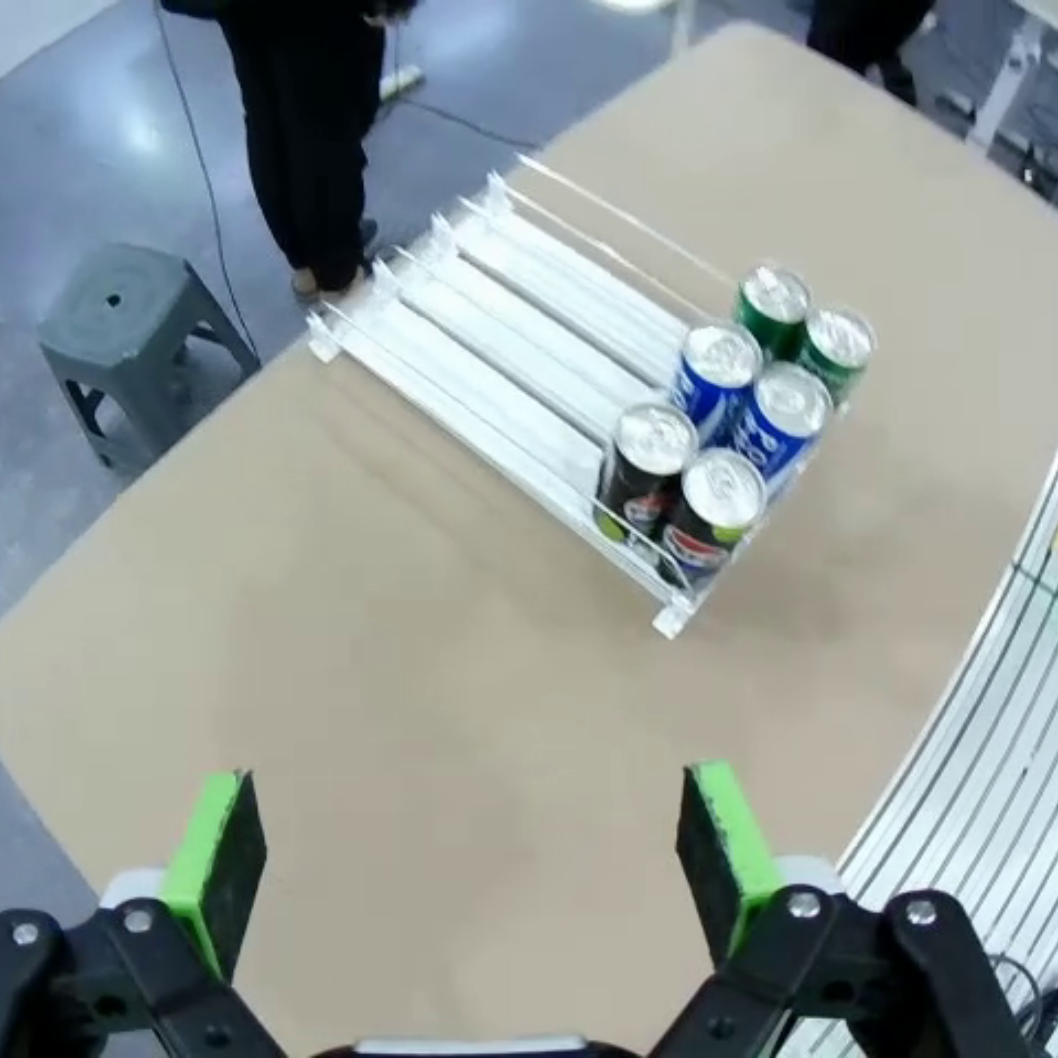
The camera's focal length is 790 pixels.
right or left: where does the grey stool at (124, 318) have to go to get to the blue-and-white can at (785, 413)?
Answer: Right.
In the wrist camera image, does the grey stool at (124, 318) need to be moved right or left to be at the black can at (653, 439)?
Answer: Right.
With fingers that open to 3 centimeters, is the black can at (653, 439) narrow enough for the gripper to close around it?
Answer: No.
The grey stool at (124, 318) is the target. Does the blue-and-white can at (785, 413) need to go farther from the camera or closer to it to reach it? Answer with one word.
Answer: Farther.
